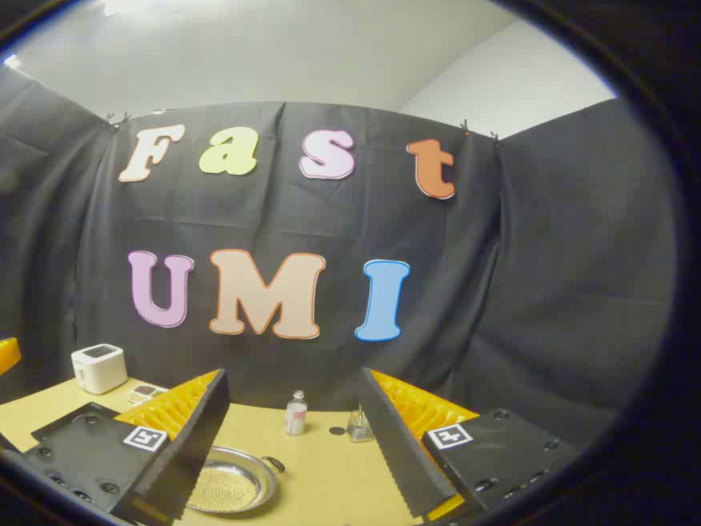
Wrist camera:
Q1. which one is more distant the spot at column 167, row 111 or the spot at column 78, row 253
Reply in plain English.
A1. The spot at column 167, row 111, by depth.

Q2. which one is more distant the spot at column 467, row 232 or the spot at column 151, row 283
Reply in plain English.
A2. The spot at column 467, row 232, by depth.

Q3. Checking: how far is the spot at column 100, row 236 from the spot at column 167, row 111? Roughly is fine. Reply in plain English.
A3. Estimated: 692 mm.

Q4. What is the distance between the camera and the spot at column 287, row 280? Roughly is fine. Reply in plain English.
A4. It's about 790 mm away.

